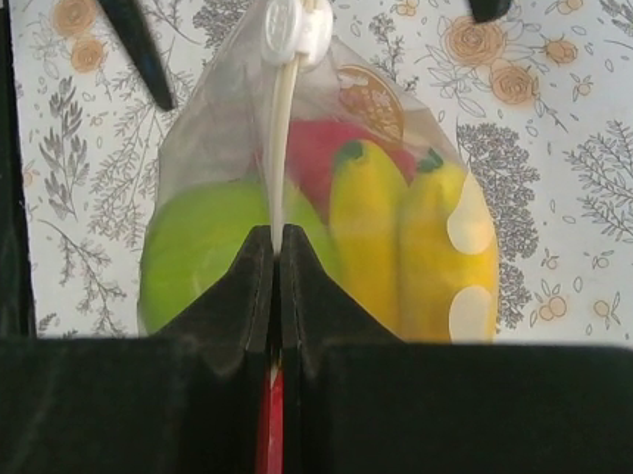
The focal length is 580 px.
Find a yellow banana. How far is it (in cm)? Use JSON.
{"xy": [367, 187], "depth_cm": 19.1}
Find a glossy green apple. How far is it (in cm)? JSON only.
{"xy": [197, 231], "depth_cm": 19.4}
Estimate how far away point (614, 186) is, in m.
0.349
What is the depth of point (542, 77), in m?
0.377
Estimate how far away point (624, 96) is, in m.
0.364
